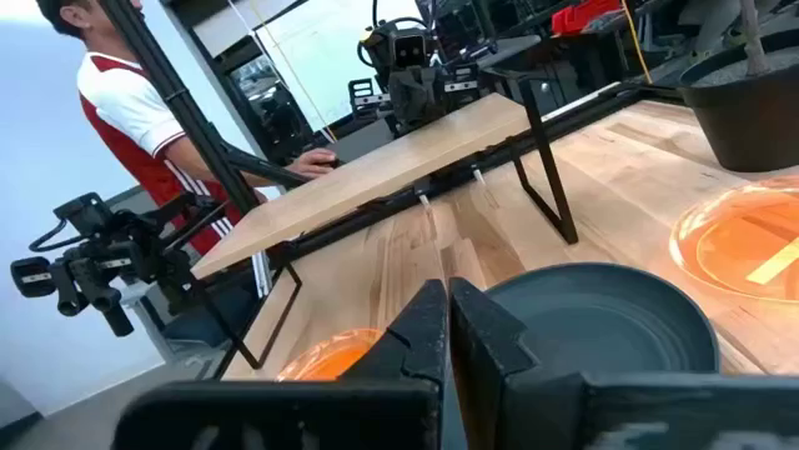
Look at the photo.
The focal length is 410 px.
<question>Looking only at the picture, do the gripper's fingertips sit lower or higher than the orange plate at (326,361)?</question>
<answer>higher</answer>
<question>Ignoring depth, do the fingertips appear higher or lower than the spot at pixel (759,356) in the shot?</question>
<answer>higher</answer>
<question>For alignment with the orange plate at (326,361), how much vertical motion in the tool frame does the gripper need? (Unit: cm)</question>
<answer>23.9 cm down</answer>
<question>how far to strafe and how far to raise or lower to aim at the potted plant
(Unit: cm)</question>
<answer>27.6 cm to the right, 4.5 cm up</answer>
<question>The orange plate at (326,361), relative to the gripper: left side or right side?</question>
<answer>left</answer>
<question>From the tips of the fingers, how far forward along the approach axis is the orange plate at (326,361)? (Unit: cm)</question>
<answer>26.8 cm</answer>
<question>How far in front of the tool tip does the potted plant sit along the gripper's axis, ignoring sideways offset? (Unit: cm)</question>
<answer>26.9 cm</answer>
